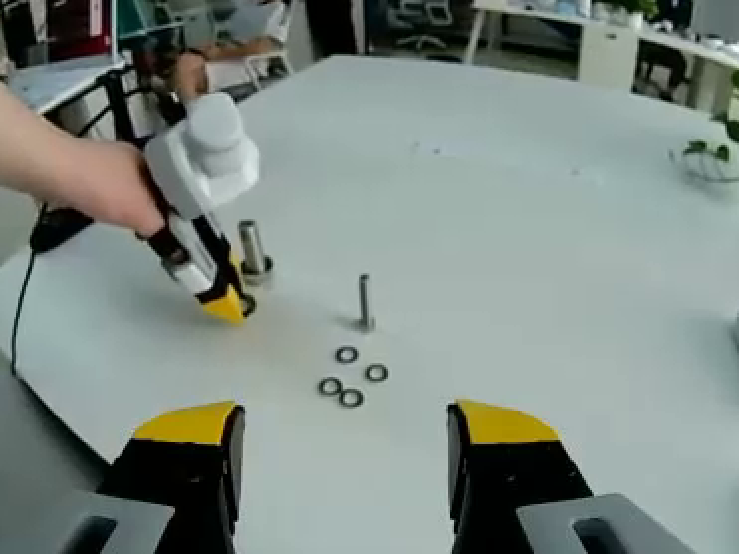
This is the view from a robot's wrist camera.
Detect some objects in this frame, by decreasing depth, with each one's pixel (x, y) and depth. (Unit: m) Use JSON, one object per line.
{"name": "white desk", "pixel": [46, 88], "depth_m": 0.638}
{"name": "metal bolt", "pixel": [255, 266], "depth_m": 0.405}

